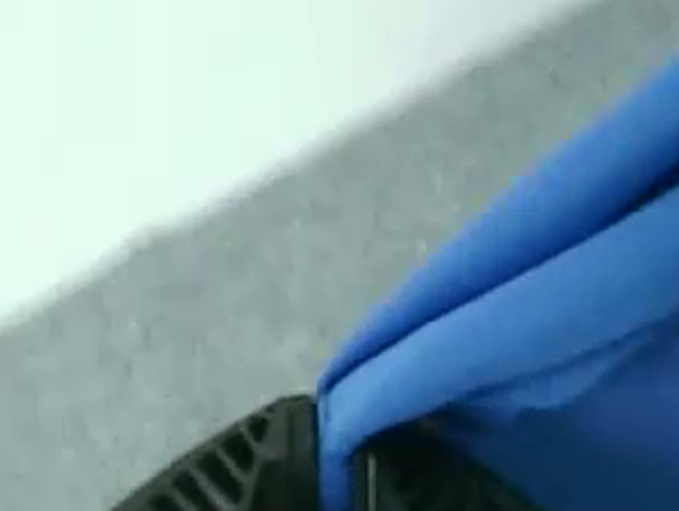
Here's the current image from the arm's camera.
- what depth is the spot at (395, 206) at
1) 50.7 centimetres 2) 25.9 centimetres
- 1
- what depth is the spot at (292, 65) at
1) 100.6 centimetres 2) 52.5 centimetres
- 2
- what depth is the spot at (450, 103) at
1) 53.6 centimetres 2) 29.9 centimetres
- 1
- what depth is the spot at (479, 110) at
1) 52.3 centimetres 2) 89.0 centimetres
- 1
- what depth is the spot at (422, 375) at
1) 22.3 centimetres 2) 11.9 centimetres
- 2
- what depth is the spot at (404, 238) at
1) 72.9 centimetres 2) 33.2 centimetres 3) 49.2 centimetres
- 3
